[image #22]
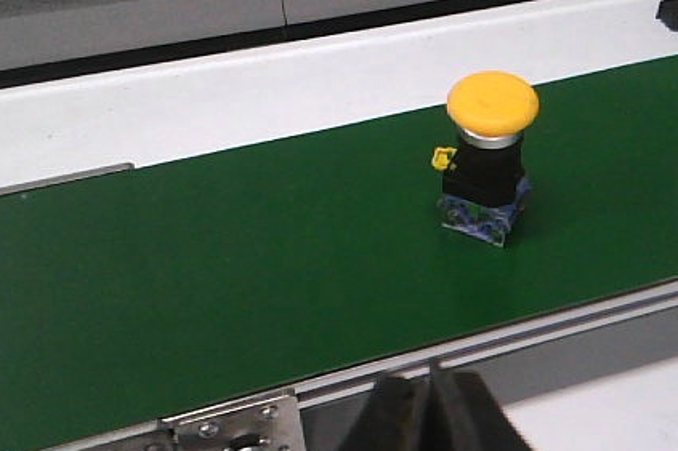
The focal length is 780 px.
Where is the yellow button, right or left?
right
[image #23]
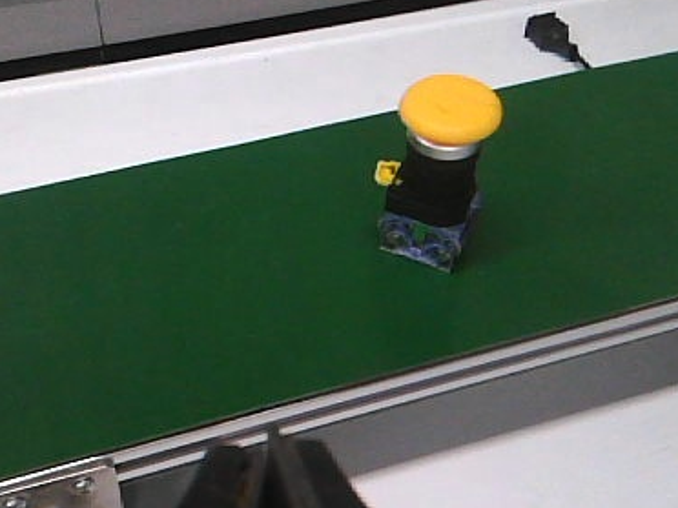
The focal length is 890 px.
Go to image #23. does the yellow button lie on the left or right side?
right
